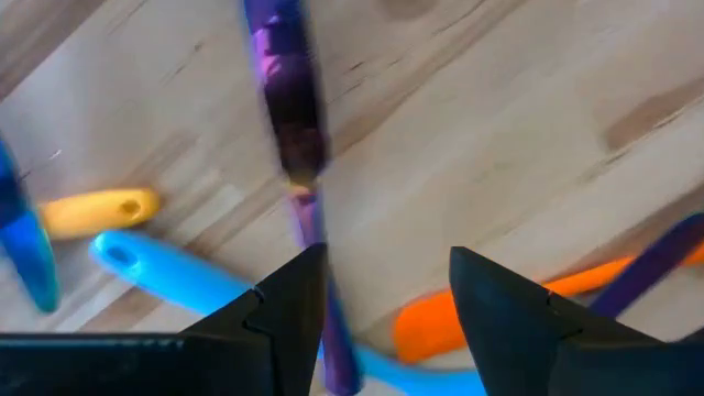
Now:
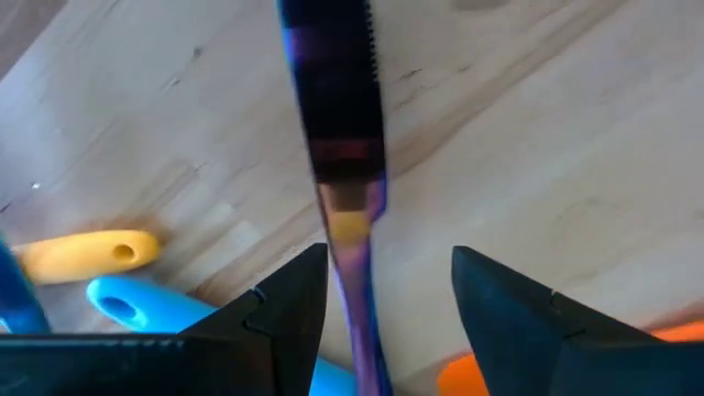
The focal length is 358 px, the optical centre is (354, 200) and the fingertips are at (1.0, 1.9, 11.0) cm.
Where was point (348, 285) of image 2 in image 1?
[307, 236]
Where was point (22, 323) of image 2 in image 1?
[36, 272]
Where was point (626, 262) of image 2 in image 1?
[531, 218]
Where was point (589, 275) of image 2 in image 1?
[504, 230]
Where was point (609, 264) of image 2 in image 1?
[518, 220]
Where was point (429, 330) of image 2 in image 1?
[384, 278]
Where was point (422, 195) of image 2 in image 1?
[369, 161]
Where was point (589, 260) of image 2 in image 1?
[502, 216]
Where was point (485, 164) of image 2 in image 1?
[417, 135]
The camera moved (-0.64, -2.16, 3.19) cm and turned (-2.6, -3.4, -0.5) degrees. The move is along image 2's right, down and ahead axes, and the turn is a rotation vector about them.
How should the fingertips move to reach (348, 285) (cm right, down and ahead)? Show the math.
In image 1: (307, 236)
Lens distortion: small
With the camera's turn undone = (307, 236) rotated by (2.6, 3.4, 0.5) degrees = (328, 219)
Shift in y = 219 - 285 = -66 px
Pixels from centre = 219 - 200 = 19 px
Depth = (focal length × move down - pixels from centre × move ahead) / shift = (358 × (-2.16) - 19 × 3.19) / (-66) = (-773.28 - 60.61) / (-66) = -833.89 / (-66) = 12.6 cm
Right of the camera = (x - centre x) × depth / focal length = (348 - 354) × 12.6 / 358 = -0.2 cm
Down from the camera = (y - centre y) × depth / focal length = (285 - 200) × 12.6 / 358 = 3.0 cm
Offset = (right, down, depth) - fingertips = (-0.2, 3.0, 12.6) - (1.0, 1.9, 11.0) = (-1.2, 1.1, 1.6) cm
If I closed now, would that point be between the fingertips? maybe
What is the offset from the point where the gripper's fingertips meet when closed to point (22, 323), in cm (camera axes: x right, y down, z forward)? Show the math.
In image 1: (36, 272)
Lens distortion: small
With the camera's turn undone = (36, 272) rotated by (2.6, 3.4, 0.5) degrees = (74, 250)
Shift in y = 250 - 323 = -73 px
Pixels from centre = 250 - 200 = 50 px
Depth = (focal length × move down - pixels from centre × move ahead) / shift = (358 × (-2.16) - 50 × 3.19) / (-73) = (-773.28 - 159.5) / (-73) = -932.78 / (-73) = 12.8 cm
Right of the camera ≈ -12.0 cm
Down from the camera ≈ 4.5 cm
Offset = (right, down, depth) - fingertips = (-12.0, 4.5, 12.8) - (1.0, 1.9, 11.0) = (-13.0, 2.6, 1.8) cm
If I closed now, would that point be between the fingertips? no
